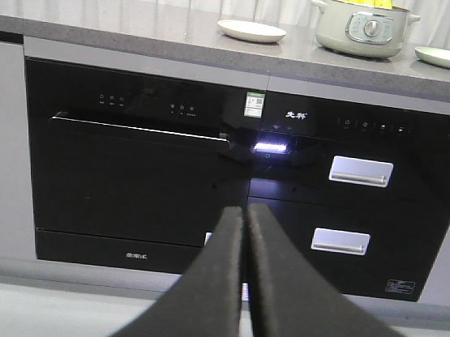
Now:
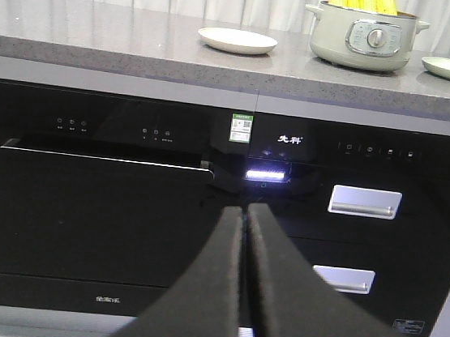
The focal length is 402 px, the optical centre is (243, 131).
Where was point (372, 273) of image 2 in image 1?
[368, 236]
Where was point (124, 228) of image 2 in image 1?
[153, 190]
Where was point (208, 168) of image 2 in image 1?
[226, 139]
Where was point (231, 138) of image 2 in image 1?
[246, 114]
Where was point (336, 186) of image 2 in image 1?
[335, 157]
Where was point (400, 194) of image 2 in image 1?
[391, 165]
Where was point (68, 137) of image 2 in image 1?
[109, 111]
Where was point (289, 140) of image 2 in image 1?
[296, 116]
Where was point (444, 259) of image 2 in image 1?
[432, 225]
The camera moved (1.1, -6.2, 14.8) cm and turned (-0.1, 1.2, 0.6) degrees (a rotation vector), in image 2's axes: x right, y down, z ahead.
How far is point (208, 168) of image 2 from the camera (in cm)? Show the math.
In image 1: (226, 139)
Lens distortion: small
With the camera's turn undone = (226, 139) rotated by (0.1, -1.2, -0.6) degrees = (218, 139)
Disparity in y = 139 − 168 = -29 px
Pixels from centre = 139 − 131 = 8 px
Depth = (focal length × move down − pixels from centre × move ahead) ÷ disparity = (402 × (-6.2) − 8 × 14.8) ÷ (-29) = (-2492.4 − 118.4) ÷ (-29) = -2610.8 ÷ (-29) = 90.0 cm
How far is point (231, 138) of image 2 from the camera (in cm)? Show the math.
In image 1: (246, 114)
Lens distortion: small
With the camera's turn undone = (246, 114) rotated by (0.1, -1.2, -0.6) degrees = (237, 113)
Disparity in y = 113 − 138 = -25 px
Pixels from centre = 113 − 131 = -18 px
Depth = (focal length × move down − pixels from centre × move ahead) ÷ disparity = (402 × (-6.2) − (-18) × 14.8) ÷ (-25) = (-2492.4 − (-266.4)) ÷ (-25) = -2226 ÷ (-25) = 89.0 cm
